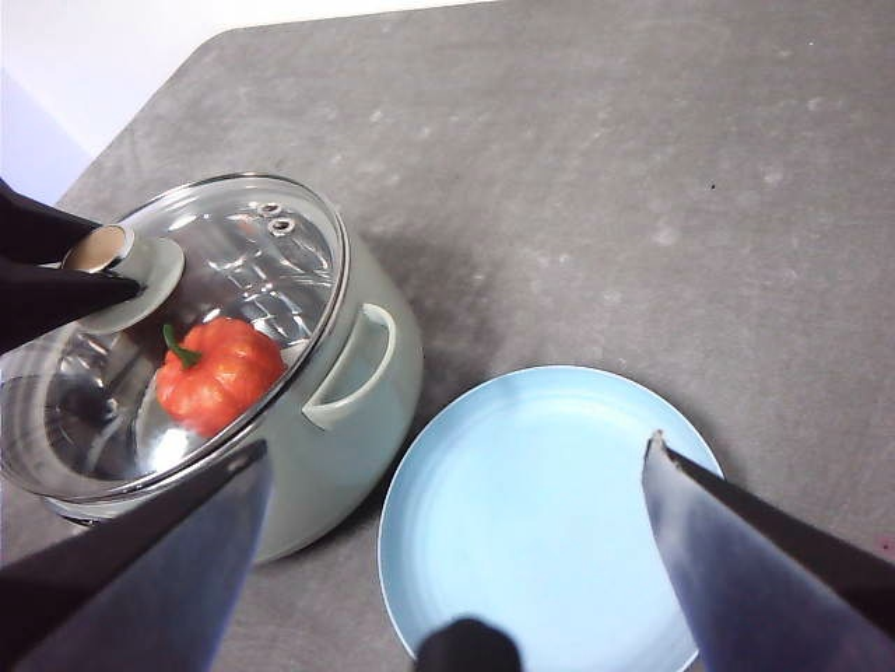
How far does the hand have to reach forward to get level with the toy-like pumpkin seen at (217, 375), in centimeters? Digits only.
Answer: 23.4
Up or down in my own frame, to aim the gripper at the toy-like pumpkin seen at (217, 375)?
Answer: down
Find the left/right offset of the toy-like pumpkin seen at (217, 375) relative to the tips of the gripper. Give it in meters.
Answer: 0.146 to the left
